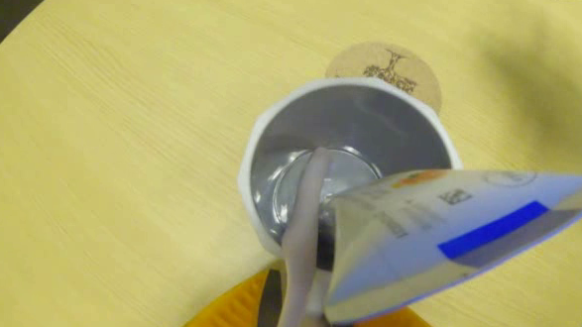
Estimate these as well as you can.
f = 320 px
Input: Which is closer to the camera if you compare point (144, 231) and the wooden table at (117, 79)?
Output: Point (144, 231), by the look of it.
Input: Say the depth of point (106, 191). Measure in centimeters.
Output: Looks like 23.2 cm.
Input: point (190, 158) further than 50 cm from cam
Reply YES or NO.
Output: NO
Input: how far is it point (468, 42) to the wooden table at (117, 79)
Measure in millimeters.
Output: It comes to 375 mm.
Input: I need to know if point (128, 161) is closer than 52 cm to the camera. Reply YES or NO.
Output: YES
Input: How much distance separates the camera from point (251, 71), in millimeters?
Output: 271 mm from the camera.
